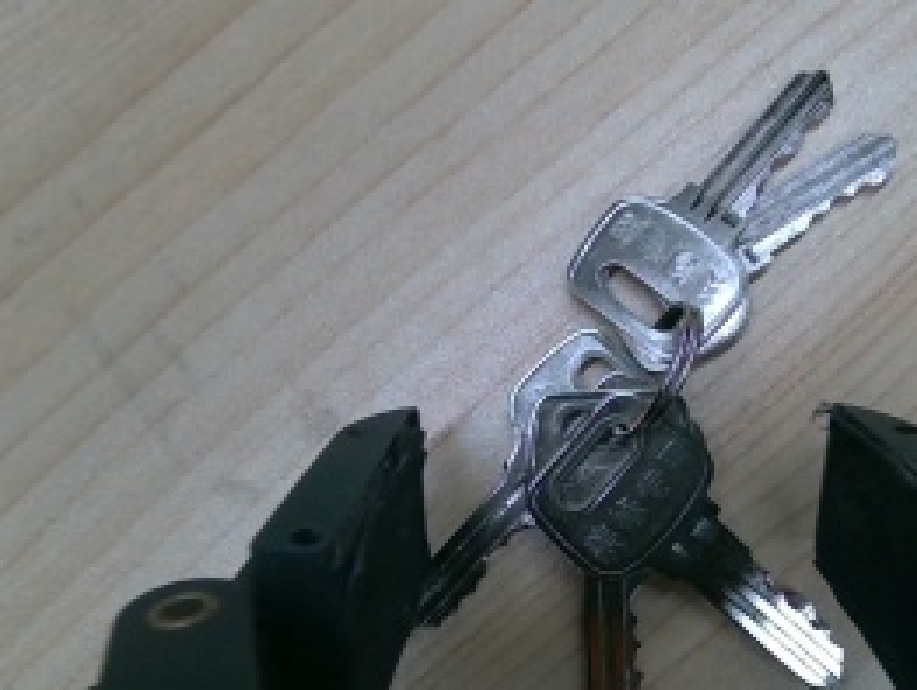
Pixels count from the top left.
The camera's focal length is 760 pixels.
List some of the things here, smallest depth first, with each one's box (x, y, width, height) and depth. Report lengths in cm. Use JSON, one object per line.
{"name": "metal key", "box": [416, 329, 238, 298], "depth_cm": 11.2}
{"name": "metal key ring", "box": [620, 305, 84, 129], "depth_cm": 11.4}
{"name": "metal key", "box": [567, 74, 329, 297], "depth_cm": 11.5}

